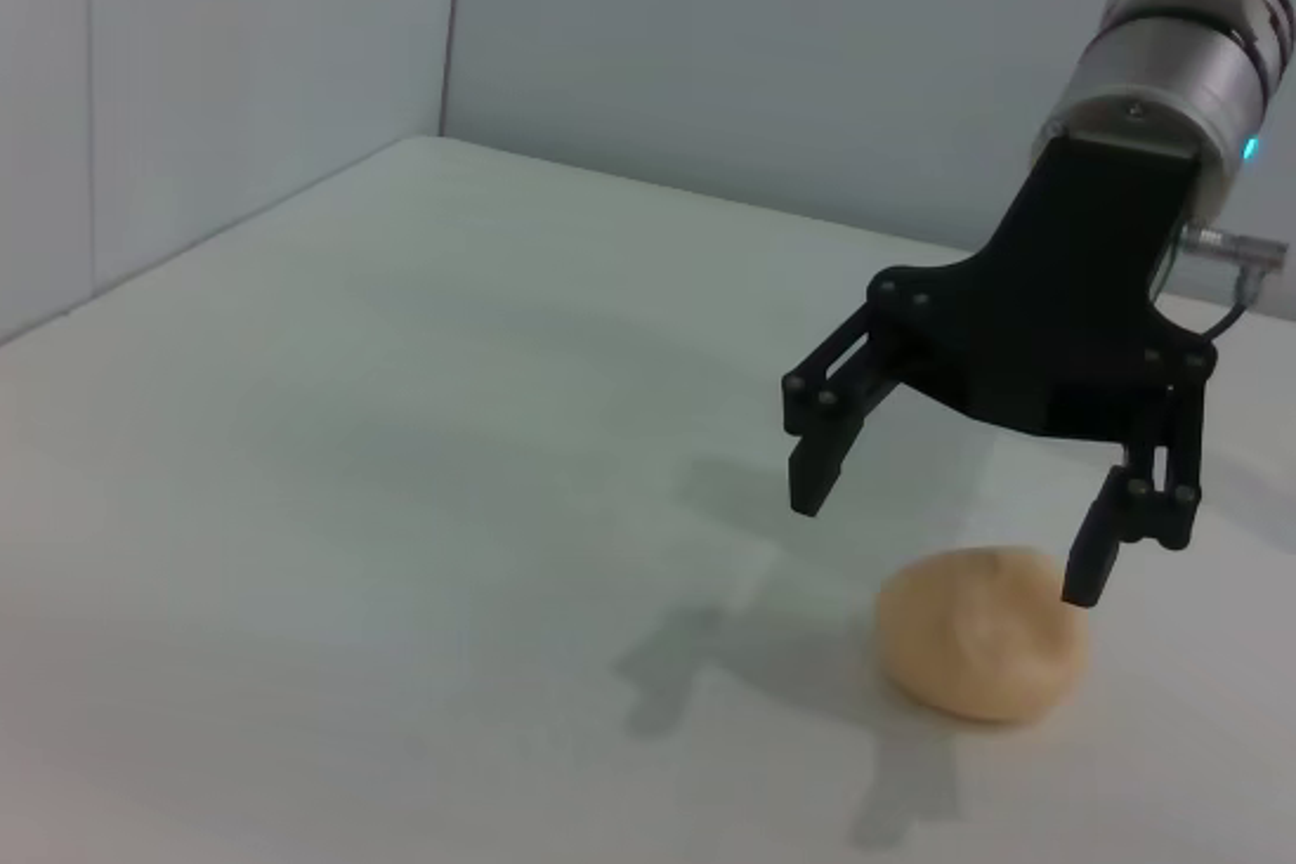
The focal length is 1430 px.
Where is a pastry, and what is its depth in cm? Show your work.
Location: (983, 631)
Endpoints: (980, 548), (980, 723)
Apparent size = 723 − 548 = 175 px
True size ≈ 5.6 cm
Distance = focal length × true size ÷ apparent size = 1430 × 5.6 ÷ 175 = 45.8 cm
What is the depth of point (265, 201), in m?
0.779
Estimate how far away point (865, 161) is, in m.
0.905
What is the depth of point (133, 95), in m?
0.636
